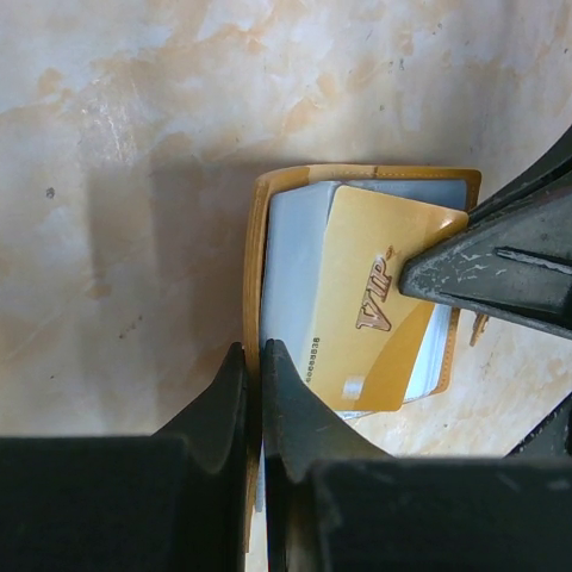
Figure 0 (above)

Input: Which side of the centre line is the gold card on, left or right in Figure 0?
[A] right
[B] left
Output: A
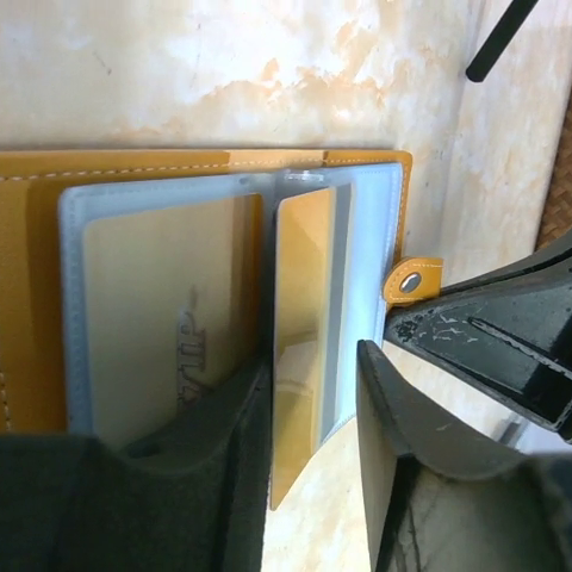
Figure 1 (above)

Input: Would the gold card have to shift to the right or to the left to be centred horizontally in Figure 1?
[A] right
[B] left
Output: A
